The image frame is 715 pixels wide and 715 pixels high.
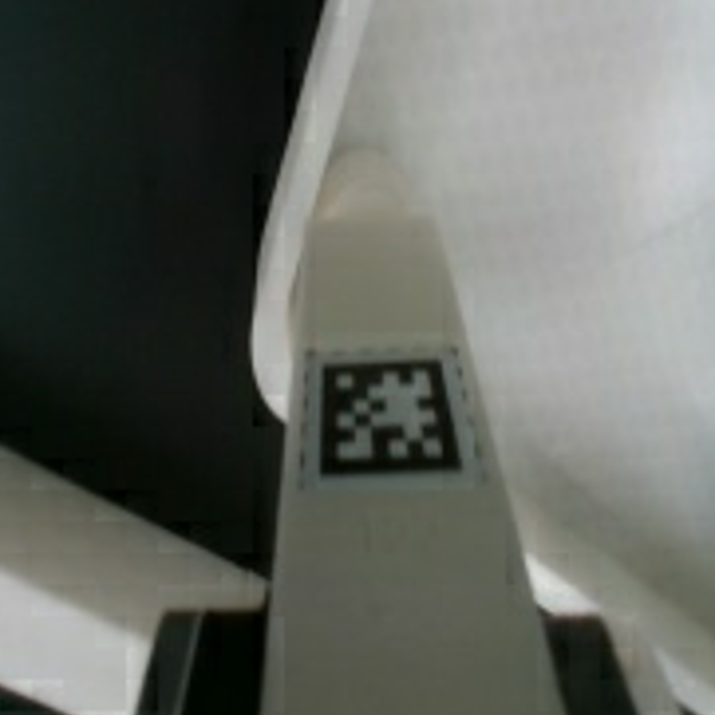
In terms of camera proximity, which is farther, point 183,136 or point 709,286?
point 709,286

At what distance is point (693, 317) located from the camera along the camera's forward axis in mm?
195

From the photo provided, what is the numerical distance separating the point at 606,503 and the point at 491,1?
102 mm

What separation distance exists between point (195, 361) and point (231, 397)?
0.01m

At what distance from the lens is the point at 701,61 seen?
0.18 metres

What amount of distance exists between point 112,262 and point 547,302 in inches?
5.00

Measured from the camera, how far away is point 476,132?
17.5 cm

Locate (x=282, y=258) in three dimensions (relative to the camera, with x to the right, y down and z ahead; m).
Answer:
(-0.017, -0.013, 0.140)

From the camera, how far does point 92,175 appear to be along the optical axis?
168 mm

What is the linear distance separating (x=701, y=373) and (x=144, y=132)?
0.17 metres

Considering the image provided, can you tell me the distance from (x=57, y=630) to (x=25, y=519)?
0.79 inches

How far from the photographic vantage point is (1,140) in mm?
164

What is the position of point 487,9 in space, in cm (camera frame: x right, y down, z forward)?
(3.5, -5.3, 16.8)

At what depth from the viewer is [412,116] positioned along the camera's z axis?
0.566ft

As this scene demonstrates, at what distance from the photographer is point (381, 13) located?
0.542 feet

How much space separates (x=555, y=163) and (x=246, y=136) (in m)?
0.09

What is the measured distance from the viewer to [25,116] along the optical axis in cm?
16.3

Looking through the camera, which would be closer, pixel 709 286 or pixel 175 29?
pixel 175 29

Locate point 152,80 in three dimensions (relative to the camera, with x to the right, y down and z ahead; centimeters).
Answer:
(-5.4, -4.1, 16.4)

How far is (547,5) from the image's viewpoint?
0.553 feet

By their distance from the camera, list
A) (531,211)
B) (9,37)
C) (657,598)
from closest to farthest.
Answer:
(9,37)
(531,211)
(657,598)

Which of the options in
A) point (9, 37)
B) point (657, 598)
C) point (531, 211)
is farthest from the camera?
point (657, 598)
